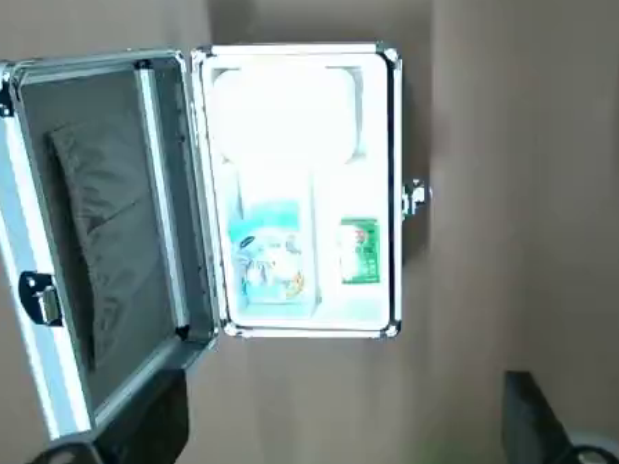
1. Relative to the hand, does the silver case at 297,144 fall on the left or right?
left
2. in the cam frame, jaws up or down toward the silver case at 297,144
up
3. Is the silver case at 297,144 still farther away than 600 mm along the line the tool tip is pointing?
No
